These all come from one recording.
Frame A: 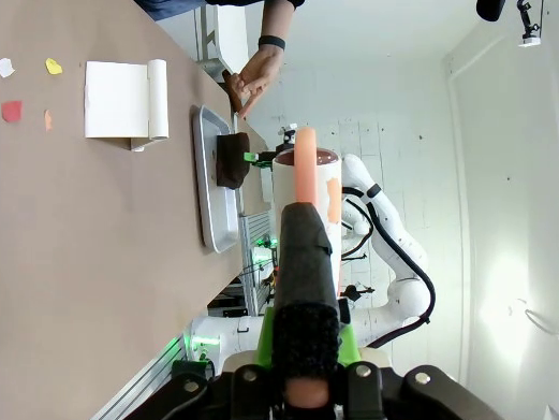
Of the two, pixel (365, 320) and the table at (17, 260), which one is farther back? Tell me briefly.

Pixel (365, 320) is further away.

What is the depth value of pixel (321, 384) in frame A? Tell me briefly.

Roughly 101 mm from the viewpoint.

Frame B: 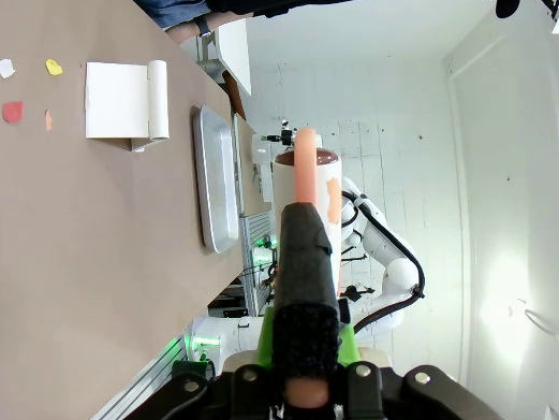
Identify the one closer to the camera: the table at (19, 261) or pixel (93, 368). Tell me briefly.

The table at (19, 261) is nearer the lens.

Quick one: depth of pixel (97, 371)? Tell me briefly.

Looks like 417 mm.

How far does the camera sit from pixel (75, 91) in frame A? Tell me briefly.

420 mm or so.

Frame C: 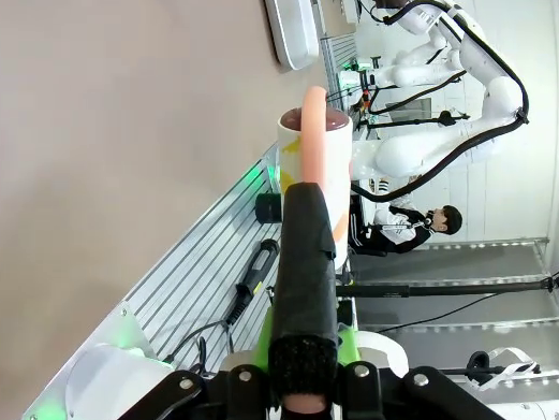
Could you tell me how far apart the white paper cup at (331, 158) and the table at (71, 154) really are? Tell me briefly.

My estimate is 232 mm.

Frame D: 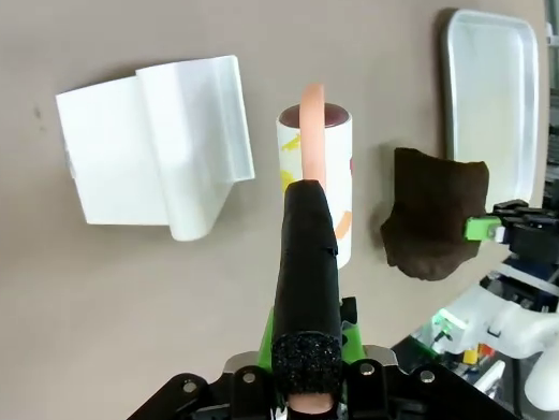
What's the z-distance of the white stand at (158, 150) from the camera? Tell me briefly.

Somewhere near 221 mm.

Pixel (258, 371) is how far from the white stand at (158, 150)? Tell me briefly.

The distance is about 161 mm.

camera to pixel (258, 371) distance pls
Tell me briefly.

Looks like 96 mm.

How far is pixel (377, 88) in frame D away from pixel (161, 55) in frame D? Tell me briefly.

Around 238 mm, point to point.

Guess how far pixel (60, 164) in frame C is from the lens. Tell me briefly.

287 mm, roughly.

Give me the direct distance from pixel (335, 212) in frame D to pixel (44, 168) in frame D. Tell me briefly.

Roughly 216 mm in a straight line.

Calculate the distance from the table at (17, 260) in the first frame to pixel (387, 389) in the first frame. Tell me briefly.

Somewhere around 349 mm.

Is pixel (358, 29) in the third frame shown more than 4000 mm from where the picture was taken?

No.

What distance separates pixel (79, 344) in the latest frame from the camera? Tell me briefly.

Depth: 305 mm.

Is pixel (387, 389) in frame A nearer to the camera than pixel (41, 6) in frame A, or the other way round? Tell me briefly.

Pixel (387, 389) in frame A is in front.

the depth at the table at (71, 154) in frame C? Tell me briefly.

Approximately 298 mm.

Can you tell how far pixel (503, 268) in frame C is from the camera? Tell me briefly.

3672 mm.

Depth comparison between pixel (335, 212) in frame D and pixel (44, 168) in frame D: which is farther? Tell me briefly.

That's pixel (44, 168) in frame D.

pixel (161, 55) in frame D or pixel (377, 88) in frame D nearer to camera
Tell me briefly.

The nearer one is pixel (161, 55) in frame D.

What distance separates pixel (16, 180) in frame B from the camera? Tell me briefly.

It's roughly 316 mm from the lens.

